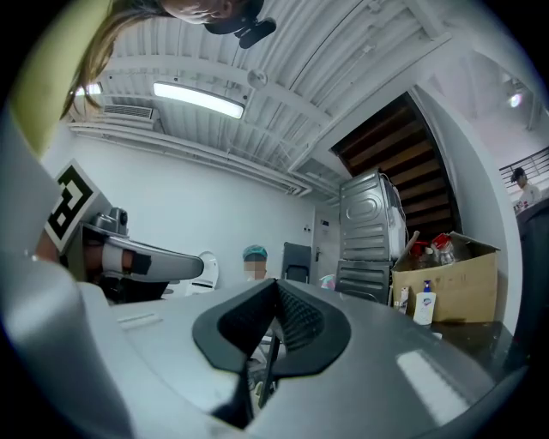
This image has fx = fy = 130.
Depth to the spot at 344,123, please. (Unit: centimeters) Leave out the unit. 122.2
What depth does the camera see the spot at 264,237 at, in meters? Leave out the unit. 2.363
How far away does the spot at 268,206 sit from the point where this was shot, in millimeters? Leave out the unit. 2550
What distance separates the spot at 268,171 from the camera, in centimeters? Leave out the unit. 215.5
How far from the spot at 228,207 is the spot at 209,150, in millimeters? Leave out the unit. 1015
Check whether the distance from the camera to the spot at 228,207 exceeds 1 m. yes
